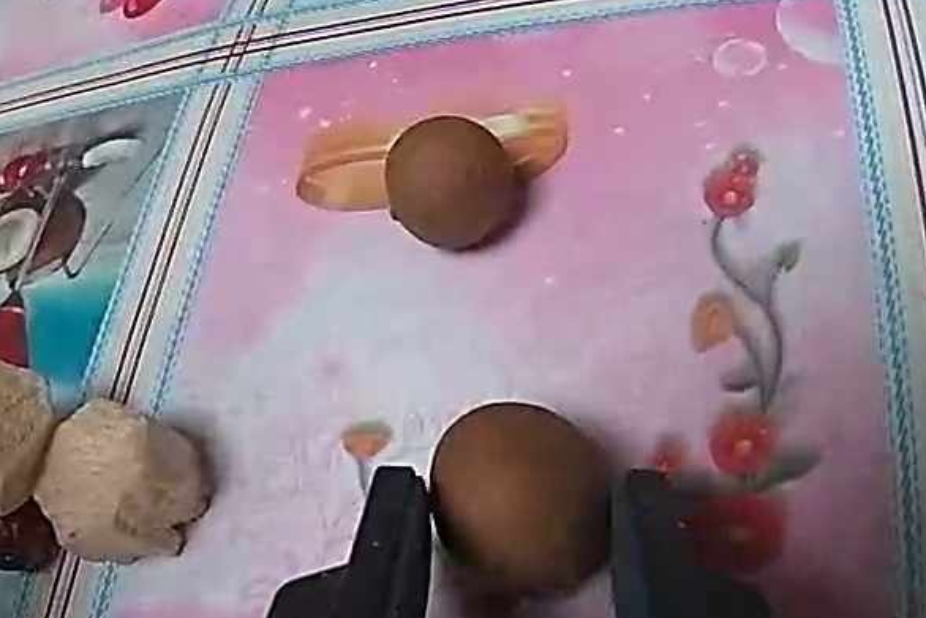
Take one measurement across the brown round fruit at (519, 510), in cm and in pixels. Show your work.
Real span ≈ 2.5 cm
Opposite edges: (519, 403), (519, 595)
Apparent span = 595 - 403 = 192 px
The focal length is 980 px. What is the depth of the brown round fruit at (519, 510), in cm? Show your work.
Depth = focal length × real span / apparent span = 980 × 2.5 / 192 = 12.8 cm
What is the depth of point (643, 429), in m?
0.138
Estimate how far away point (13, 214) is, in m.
0.216
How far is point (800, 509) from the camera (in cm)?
12.4
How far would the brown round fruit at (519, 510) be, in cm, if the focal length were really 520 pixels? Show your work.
Depth = focal length × real span / apparent span = 520 × 2.5 / 192 = 6.8 cm
